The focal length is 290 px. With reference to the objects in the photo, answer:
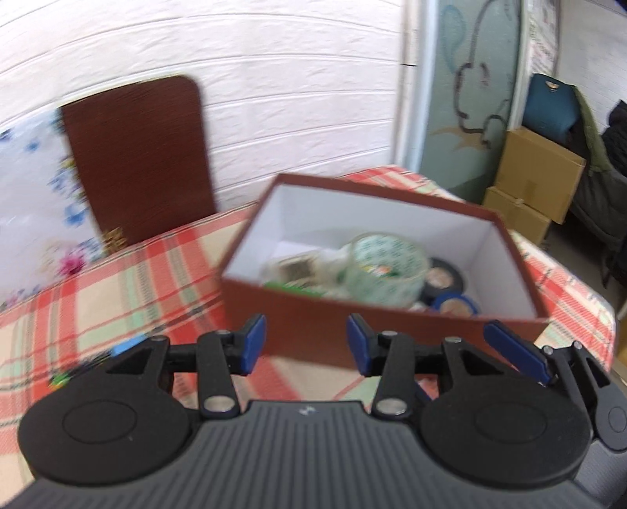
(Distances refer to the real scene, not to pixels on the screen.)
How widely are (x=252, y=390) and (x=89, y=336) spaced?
211mm

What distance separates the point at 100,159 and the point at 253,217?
0.26 m

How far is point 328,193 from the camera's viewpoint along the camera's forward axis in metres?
0.34

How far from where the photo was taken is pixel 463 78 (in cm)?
70.2

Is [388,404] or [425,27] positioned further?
[425,27]

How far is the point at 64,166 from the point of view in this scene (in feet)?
0.94

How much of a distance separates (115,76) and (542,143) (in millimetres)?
1432

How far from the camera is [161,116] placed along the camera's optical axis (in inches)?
13.56

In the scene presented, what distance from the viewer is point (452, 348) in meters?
0.08

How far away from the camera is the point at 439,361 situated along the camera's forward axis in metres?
0.09

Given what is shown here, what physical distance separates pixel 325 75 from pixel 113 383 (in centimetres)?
57.6

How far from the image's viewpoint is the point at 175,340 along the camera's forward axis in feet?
0.93

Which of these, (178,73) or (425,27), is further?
(425,27)

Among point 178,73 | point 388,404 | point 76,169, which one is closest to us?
point 388,404

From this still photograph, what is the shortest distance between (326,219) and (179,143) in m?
0.24

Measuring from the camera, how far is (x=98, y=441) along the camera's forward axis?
1.60 inches

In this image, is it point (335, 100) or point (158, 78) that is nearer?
point (158, 78)

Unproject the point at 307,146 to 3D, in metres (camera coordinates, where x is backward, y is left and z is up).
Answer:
(-0.557, -0.005, 0.212)

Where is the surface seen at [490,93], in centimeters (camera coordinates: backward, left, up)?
(-85.3, -73.2, 62.6)

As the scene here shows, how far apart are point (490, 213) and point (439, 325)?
212mm

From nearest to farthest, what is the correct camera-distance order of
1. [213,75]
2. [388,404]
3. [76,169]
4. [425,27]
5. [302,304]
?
1. [388,404]
2. [302,304]
3. [76,169]
4. [213,75]
5. [425,27]

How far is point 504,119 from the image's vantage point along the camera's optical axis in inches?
41.03

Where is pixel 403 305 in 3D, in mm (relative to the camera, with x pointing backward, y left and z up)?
(-286, -101, -55)
